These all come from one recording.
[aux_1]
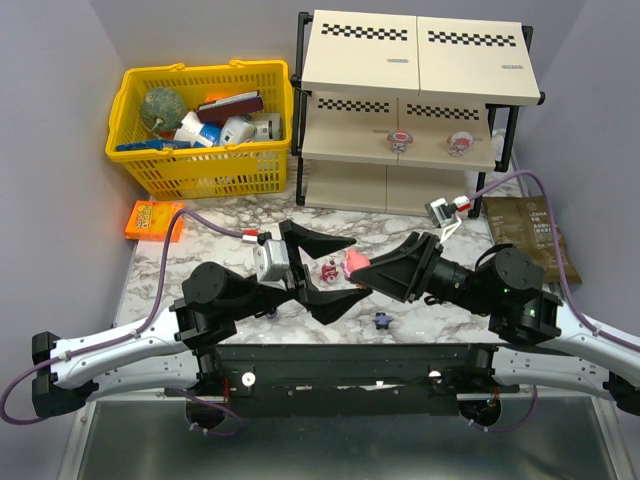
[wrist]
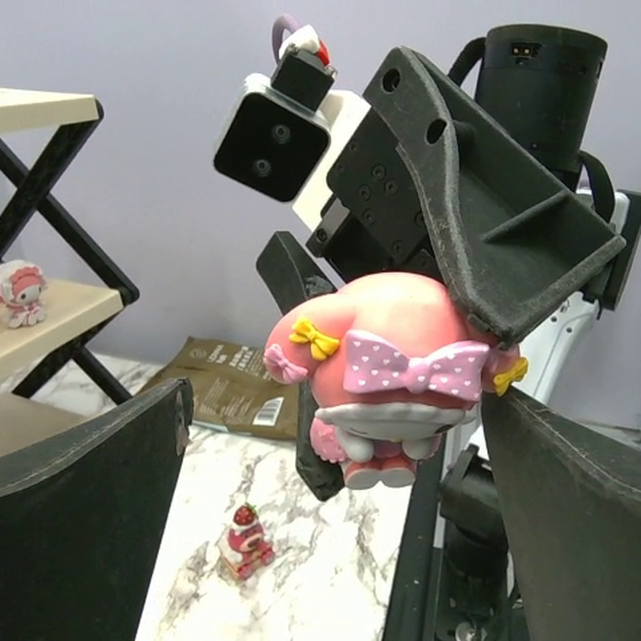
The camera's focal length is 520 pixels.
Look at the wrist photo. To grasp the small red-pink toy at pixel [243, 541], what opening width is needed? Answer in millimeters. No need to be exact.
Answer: 49 mm
